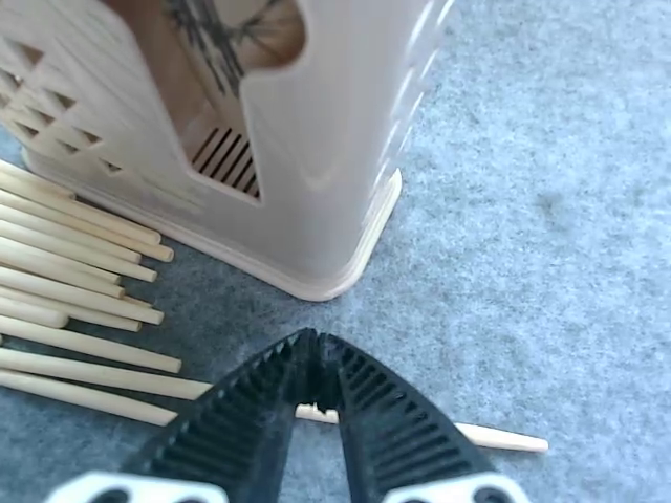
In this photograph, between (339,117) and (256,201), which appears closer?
(339,117)

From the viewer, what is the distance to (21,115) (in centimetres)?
14.3

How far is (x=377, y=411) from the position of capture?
9.5 centimetres

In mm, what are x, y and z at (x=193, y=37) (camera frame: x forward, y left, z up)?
(84, 27, 38)

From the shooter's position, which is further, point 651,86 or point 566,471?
point 651,86

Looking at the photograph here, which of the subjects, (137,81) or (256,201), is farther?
(256,201)

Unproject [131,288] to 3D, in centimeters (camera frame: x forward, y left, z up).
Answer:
(16.9, 7.7, -1.3)

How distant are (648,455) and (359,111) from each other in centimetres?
15.7

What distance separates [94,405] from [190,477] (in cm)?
9.3

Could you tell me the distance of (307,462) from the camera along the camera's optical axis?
15.1cm

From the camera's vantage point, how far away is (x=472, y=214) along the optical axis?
193 mm

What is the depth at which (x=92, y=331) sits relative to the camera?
0.161 m

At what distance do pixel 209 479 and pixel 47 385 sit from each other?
0.343 feet

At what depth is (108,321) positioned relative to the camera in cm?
16.1

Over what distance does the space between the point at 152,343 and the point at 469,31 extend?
20.4 cm

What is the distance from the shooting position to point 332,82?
0.246 ft

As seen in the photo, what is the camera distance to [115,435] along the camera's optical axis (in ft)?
0.489
